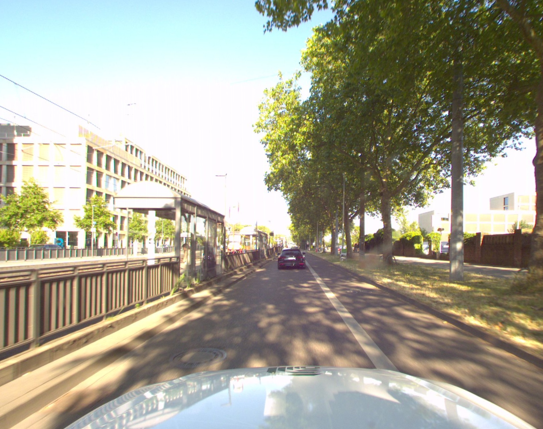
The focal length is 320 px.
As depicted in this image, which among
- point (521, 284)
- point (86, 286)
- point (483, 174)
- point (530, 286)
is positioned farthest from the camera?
point (483, 174)

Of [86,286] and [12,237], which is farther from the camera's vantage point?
[12,237]

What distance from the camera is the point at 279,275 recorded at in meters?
16.7

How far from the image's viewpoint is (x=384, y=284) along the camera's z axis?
1092 centimetres

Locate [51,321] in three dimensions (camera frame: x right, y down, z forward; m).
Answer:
(-2.83, 1.37, 4.26)

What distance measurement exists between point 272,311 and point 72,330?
3.96 m

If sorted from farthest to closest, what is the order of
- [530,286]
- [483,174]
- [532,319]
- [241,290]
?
[483,174] > [241,290] > [530,286] > [532,319]

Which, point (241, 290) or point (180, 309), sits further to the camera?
point (241, 290)

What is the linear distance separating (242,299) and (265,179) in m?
13.2

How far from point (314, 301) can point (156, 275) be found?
4080 mm

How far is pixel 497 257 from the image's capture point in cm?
2305

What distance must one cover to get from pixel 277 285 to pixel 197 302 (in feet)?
15.2

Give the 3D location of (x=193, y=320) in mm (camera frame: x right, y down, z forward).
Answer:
(-1620, 2195, 6694)

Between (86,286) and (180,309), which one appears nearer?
(86,286)

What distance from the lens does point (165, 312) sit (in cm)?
694

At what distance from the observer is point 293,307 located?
7.83 meters

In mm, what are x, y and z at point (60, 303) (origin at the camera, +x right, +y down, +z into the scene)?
(-2792, 1184, 4398)

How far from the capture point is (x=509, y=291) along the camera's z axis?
8.22 metres

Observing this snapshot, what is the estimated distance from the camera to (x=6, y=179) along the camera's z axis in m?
58.9

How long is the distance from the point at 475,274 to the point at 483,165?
13.2 meters

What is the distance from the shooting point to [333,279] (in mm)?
14019

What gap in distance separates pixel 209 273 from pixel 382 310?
6.81m

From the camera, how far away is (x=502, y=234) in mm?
22820
